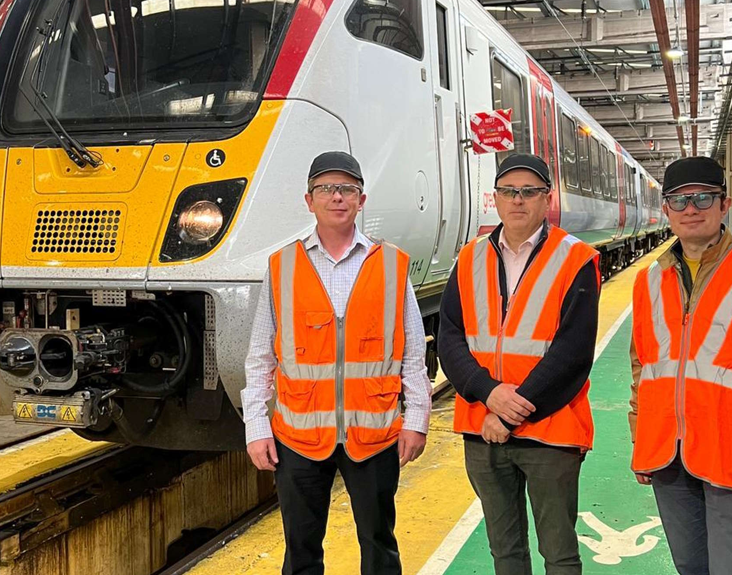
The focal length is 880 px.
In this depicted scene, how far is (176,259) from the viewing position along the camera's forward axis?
3622mm

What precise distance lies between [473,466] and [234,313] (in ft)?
3.88

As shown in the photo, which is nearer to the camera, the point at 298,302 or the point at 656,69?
the point at 298,302

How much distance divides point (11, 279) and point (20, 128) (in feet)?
2.67

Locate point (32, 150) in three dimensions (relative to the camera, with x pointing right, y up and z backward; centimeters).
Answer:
(-153, 63, -406)

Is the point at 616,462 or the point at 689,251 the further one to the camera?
the point at 616,462

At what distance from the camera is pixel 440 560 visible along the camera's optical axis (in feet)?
13.1

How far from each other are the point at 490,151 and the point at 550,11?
42.0 ft

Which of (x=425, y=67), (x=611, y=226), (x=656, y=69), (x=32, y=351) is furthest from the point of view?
(x=656, y=69)

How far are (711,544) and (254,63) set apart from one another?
109 inches

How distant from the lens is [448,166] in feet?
17.3

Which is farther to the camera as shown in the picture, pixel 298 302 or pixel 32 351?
pixel 32 351

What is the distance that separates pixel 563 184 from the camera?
34.5 feet

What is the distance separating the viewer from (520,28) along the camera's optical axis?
61.5 ft

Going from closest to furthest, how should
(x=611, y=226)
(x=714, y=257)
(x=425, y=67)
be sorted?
(x=714, y=257) < (x=425, y=67) < (x=611, y=226)

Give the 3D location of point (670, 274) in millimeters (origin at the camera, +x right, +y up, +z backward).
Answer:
(957, 42, -2716)

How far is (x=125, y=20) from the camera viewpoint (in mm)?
4356

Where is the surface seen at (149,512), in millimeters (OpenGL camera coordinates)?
(-1347, -1402, -5570)

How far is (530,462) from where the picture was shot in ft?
9.25

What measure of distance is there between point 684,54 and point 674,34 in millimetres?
3353

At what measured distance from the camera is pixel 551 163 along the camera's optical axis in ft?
31.8

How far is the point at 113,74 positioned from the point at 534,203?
2.40 m

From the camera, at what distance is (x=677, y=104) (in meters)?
22.8
